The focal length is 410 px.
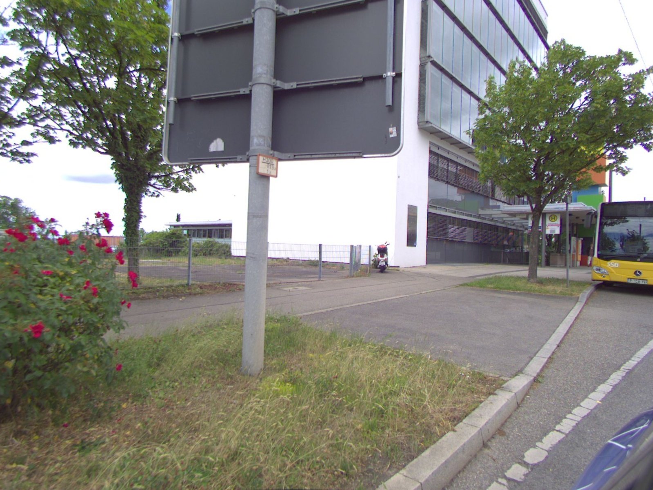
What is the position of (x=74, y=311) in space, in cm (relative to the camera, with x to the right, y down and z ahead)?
(-441, 112, 678)

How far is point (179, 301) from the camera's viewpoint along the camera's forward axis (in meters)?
8.16

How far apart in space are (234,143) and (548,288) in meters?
11.3

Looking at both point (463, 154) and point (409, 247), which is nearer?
point (409, 247)

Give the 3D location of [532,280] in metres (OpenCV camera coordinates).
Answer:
(6.92, 1.15, 14.27)

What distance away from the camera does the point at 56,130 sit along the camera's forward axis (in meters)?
7.74

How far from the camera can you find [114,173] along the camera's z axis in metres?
9.55

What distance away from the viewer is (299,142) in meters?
4.22

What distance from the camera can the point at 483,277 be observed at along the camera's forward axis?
50.4 feet

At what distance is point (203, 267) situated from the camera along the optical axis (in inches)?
701

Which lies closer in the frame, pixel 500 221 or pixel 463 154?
pixel 463 154

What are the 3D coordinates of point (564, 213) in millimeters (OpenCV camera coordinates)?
(15621, -1977, 27973)

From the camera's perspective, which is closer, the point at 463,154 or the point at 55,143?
the point at 55,143

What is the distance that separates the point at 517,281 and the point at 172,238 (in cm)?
1122

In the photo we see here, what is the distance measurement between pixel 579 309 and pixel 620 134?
22.2 feet

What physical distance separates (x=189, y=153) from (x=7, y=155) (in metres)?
5.52

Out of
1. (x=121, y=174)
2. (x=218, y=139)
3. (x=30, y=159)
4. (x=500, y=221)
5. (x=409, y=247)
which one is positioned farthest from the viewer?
(x=500, y=221)

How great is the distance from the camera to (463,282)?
13441 millimetres

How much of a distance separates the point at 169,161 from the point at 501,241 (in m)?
30.5

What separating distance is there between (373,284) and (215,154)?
27.8 feet

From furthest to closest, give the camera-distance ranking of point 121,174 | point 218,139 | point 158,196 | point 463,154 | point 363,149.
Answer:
1. point 463,154
2. point 158,196
3. point 121,174
4. point 218,139
5. point 363,149

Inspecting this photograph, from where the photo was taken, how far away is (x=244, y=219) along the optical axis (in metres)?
27.6

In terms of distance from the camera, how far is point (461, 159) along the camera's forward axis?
24.9m
